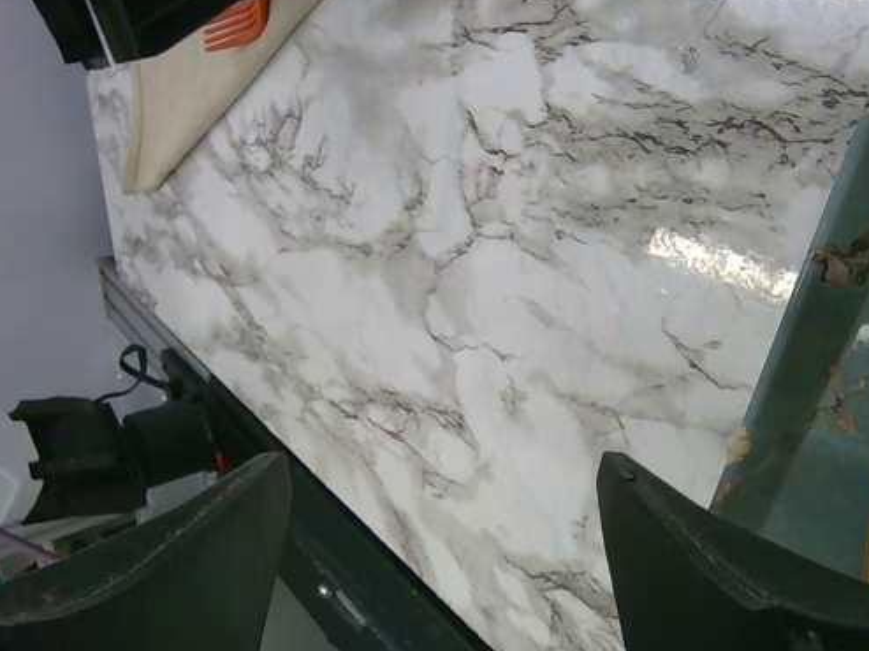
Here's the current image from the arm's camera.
* **the orange utensil distance (gripper tips):** 303 mm
